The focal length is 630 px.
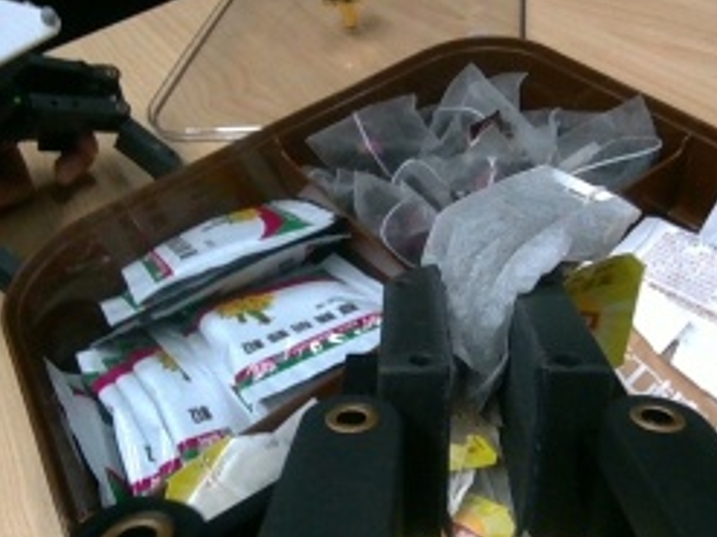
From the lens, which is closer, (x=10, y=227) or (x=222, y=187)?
(x=222, y=187)

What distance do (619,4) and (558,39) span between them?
0.197 feet

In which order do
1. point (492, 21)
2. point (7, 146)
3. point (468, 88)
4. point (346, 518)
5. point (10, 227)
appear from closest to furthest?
1. point (346, 518)
2. point (468, 88)
3. point (7, 146)
4. point (10, 227)
5. point (492, 21)

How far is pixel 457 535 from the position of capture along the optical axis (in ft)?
0.555

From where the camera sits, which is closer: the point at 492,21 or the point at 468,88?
the point at 468,88

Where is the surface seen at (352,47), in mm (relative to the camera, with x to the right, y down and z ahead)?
(-3, -158, 459)

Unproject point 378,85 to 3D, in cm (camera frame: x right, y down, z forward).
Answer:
(1.0, -8.6, 30.2)

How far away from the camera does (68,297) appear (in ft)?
0.861

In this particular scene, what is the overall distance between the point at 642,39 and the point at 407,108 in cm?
20.0

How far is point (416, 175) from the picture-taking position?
27.4 centimetres

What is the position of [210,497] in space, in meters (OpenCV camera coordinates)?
(-0.042, 0.066, 0.180)

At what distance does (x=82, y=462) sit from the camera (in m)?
0.206

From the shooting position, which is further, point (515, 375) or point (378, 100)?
point (378, 100)

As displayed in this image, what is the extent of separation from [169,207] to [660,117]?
20.6 cm

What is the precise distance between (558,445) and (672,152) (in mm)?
209

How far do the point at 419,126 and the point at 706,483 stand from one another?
0.247m

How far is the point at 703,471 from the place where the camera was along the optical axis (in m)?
0.059

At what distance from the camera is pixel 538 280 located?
10.0cm

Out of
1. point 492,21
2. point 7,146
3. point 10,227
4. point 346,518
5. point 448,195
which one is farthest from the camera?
point 492,21

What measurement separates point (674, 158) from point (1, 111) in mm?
310

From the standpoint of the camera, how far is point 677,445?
0.063 metres

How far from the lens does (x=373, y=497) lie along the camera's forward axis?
5.9 cm

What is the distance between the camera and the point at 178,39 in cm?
52.4
